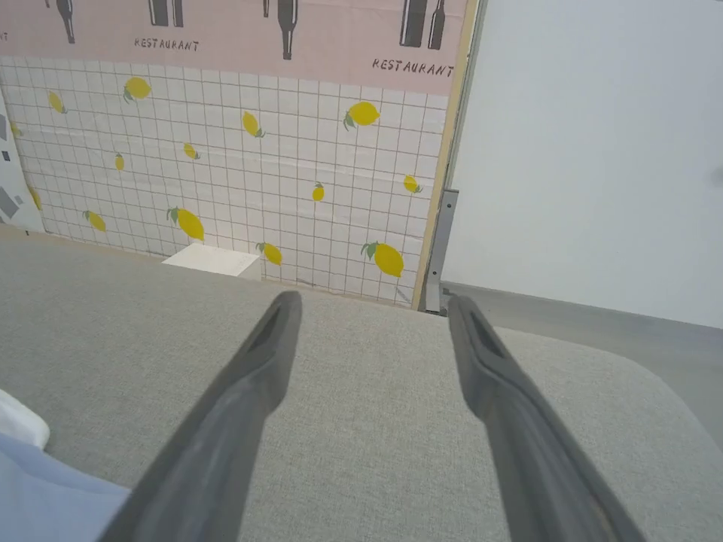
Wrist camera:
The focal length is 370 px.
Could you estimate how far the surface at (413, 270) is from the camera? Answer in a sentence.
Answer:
The surface at (413, 270) is at a depth of 39.9 inches.
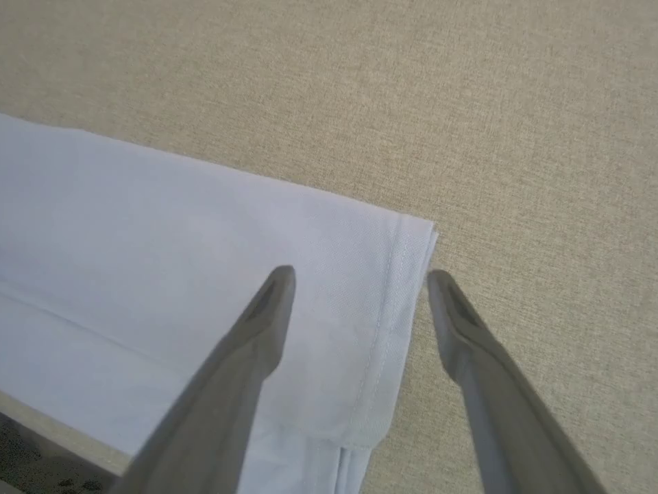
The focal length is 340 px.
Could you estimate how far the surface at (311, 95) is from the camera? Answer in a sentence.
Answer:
The surface at (311, 95) is at a depth of 8.4 inches.
